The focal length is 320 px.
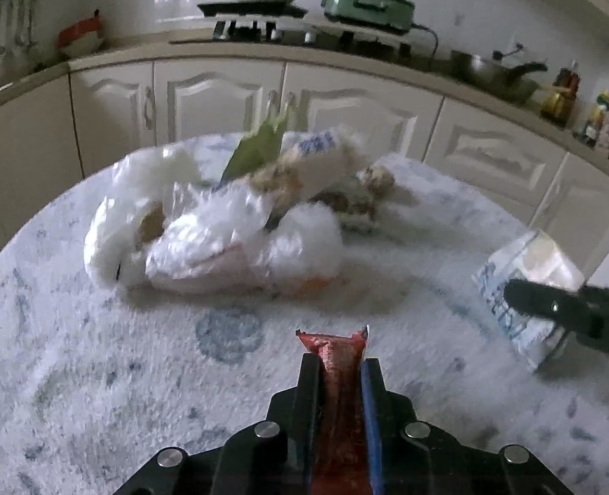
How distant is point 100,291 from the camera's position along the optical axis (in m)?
0.168

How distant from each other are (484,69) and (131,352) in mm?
1016

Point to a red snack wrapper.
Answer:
(333, 344)

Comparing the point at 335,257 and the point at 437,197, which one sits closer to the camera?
the point at 335,257

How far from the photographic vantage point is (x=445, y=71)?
33.86 inches

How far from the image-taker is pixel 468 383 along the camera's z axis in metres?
0.145

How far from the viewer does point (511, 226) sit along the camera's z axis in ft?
0.937

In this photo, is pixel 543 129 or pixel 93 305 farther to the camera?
pixel 543 129

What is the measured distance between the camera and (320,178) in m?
0.226

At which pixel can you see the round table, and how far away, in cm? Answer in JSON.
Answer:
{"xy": [77, 390], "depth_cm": 11.8}

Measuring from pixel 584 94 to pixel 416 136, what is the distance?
0.957m

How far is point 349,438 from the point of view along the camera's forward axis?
83 mm

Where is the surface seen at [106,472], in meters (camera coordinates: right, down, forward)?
(-0.085, 0.086, 0.092)

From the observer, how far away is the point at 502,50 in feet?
3.010

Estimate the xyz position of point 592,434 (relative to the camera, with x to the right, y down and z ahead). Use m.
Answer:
(0.166, 0.105, 0.113)

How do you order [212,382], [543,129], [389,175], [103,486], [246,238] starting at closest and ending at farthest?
[103,486] < [212,382] < [246,238] < [389,175] < [543,129]

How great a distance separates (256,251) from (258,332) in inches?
1.76

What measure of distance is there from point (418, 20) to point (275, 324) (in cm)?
124.3

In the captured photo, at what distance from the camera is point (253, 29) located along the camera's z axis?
2.702 ft
